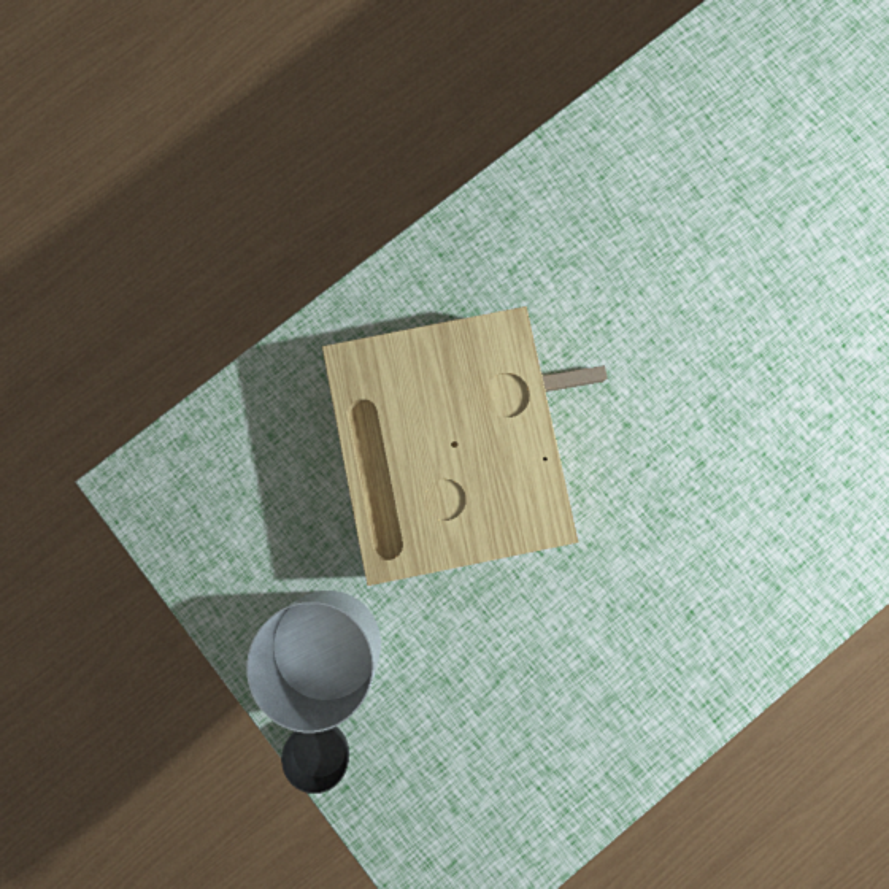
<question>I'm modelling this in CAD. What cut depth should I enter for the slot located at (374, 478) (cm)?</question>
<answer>1.7 centimeters</answer>
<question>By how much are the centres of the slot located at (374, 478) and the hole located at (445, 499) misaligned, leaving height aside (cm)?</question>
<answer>6.6 centimeters</answer>
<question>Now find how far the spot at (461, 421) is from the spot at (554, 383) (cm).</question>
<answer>11.4 centimeters</answer>
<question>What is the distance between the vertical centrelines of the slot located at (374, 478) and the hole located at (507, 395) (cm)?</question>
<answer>14.0 centimeters</answer>
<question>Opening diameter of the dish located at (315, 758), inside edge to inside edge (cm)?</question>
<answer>5.9 centimeters</answer>
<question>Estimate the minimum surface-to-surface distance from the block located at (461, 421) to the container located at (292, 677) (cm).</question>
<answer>2.7 centimeters</answer>
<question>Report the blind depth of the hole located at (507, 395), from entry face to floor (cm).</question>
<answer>0.5 centimeters</answer>
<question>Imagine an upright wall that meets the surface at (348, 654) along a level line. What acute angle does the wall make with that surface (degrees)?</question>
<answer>90 degrees</answer>
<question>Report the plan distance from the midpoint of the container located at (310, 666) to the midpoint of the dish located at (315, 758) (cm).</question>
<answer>9.6 centimeters</answer>
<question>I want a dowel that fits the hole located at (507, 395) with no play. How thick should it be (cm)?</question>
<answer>4.1 centimeters</answer>
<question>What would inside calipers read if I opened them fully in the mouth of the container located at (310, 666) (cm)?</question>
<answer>10.5 centimeters</answer>
